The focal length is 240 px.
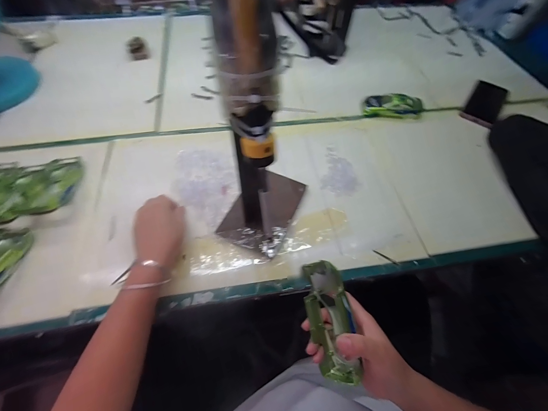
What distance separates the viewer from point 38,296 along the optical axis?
32.9 cm

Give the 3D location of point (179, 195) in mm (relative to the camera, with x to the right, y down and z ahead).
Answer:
(-163, -17, 411)

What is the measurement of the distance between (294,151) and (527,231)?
42.3 centimetres

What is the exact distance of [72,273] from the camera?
13.63 inches

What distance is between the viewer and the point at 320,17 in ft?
2.184

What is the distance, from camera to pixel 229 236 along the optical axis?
1.231 feet

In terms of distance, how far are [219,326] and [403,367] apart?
547 mm

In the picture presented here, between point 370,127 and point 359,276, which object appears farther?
point 370,127

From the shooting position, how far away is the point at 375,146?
1.623ft

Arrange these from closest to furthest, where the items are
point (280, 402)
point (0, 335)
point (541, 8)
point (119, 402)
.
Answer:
point (119, 402)
point (0, 335)
point (280, 402)
point (541, 8)

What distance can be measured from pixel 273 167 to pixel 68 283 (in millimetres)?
366

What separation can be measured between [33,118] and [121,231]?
0.349 meters

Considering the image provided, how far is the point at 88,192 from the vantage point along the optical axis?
410 millimetres

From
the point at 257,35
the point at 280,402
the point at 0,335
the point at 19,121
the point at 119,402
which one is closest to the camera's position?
the point at 257,35

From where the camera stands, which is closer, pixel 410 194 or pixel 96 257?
pixel 96 257

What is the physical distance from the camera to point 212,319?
685 mm

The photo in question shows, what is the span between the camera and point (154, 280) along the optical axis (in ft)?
0.998

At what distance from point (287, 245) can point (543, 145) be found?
21.47 inches

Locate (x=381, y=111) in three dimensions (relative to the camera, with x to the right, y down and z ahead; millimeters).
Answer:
(234, -205, 521)

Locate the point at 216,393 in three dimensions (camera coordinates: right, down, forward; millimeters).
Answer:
(-144, 475, 603)

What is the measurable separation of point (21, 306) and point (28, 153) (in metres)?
0.279

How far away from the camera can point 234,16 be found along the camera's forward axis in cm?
13.9

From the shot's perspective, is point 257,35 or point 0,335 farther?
point 0,335
